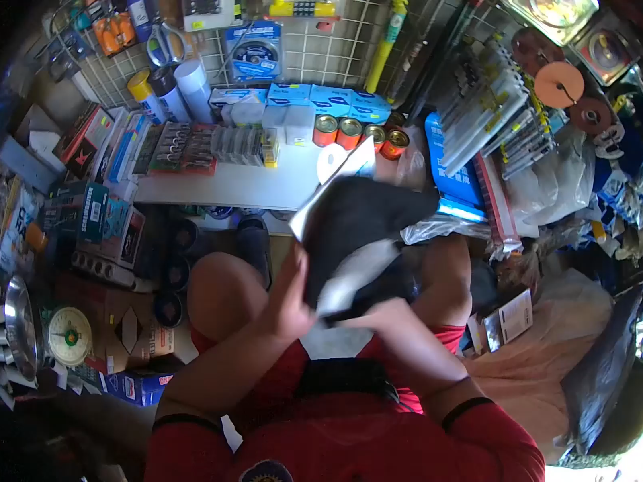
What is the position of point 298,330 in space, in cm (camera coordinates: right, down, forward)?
(-2.6, 9.4, 24.9)

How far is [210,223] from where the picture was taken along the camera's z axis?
2.598 feet

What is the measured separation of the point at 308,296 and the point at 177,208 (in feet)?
2.271

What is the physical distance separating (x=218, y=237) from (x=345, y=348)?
0.585 m

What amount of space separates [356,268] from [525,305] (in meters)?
0.704

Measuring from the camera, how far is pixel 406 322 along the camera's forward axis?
12.08 inches

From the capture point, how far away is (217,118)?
52.6cm

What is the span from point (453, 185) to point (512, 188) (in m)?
0.194

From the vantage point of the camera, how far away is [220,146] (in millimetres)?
496

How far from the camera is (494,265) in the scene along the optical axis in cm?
67.7

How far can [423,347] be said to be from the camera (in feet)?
1.005

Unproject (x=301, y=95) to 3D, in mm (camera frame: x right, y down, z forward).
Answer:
(-51, -321, 482)

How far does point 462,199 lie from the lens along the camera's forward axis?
521mm

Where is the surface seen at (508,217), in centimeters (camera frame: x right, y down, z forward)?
(48.8, -6.5, 51.3)

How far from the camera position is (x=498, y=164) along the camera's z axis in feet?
1.762

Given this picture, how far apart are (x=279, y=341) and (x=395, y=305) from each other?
155 millimetres

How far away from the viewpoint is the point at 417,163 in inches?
21.35
